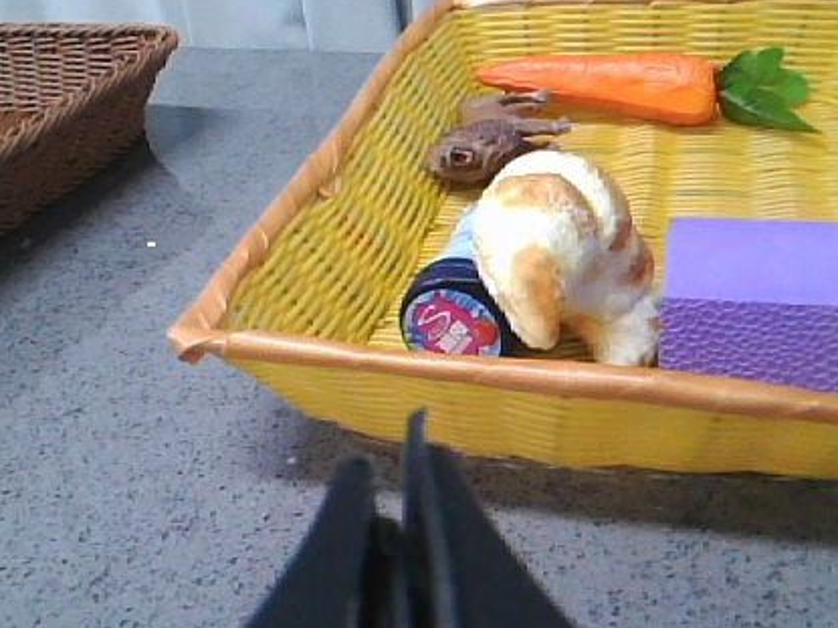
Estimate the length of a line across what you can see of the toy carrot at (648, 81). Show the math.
Physical size ≈ 19.1 cm
Opposite edges: (477, 74), (806, 89)
Size in the image = √((806 − 477)² + (89 − 74)²) = 329 px
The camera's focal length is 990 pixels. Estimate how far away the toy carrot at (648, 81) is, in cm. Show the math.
Depth = focal length × physical size ÷ size in the image = 990 × 19.1 ÷ 329 = 57.5 cm
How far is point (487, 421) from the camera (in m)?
0.335
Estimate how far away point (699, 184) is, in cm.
52.7
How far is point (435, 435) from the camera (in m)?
0.354
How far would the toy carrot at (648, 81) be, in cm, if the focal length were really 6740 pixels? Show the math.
Depth = focal length × physical size ÷ size in the image = 6740 × 19.1 ÷ 329 = 391.3 cm
